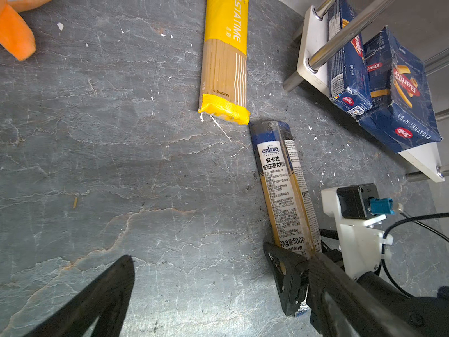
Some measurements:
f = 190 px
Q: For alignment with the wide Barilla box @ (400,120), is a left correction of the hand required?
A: No
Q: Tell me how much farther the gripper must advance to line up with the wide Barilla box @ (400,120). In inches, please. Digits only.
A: 9.8
